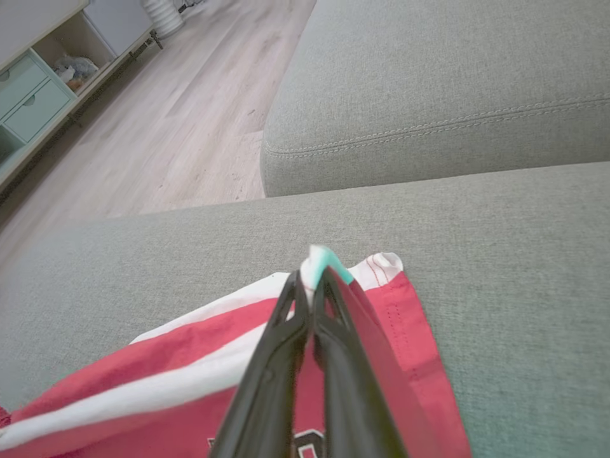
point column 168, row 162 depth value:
129.5 cm
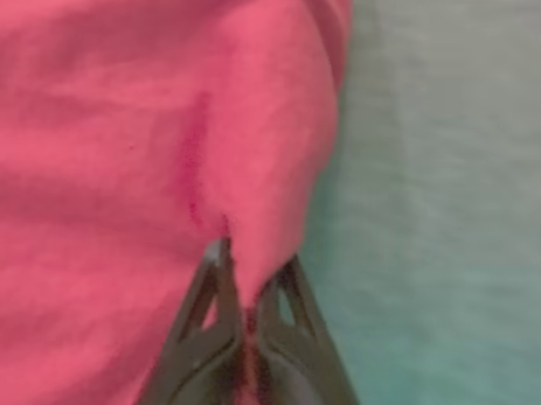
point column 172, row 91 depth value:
13.2 cm
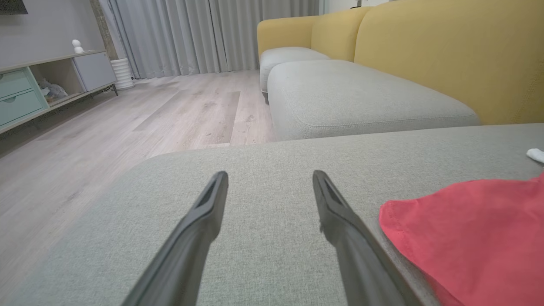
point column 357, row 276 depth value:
6.2 cm
